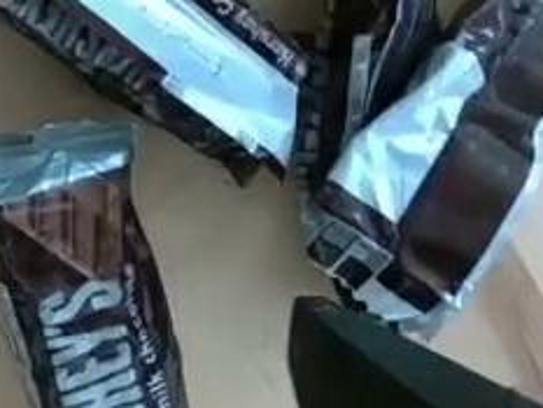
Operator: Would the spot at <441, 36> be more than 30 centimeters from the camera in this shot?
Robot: no
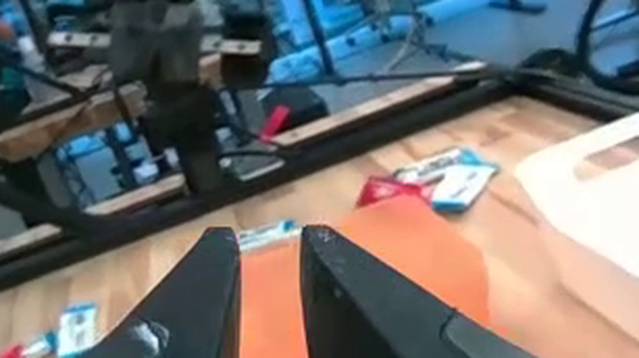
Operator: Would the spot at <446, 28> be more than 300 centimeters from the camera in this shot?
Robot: yes
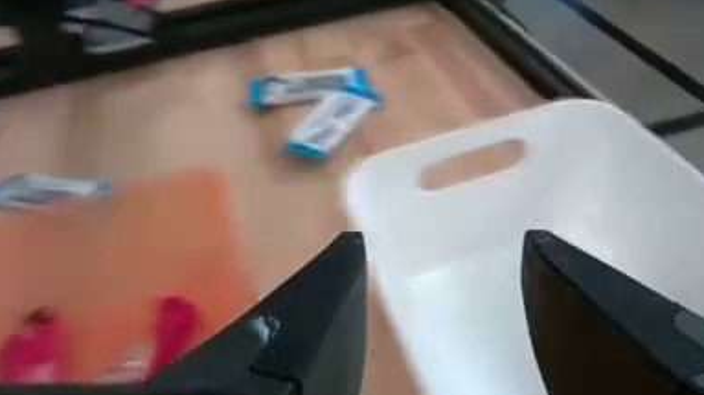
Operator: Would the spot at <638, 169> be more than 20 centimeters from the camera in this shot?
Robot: yes
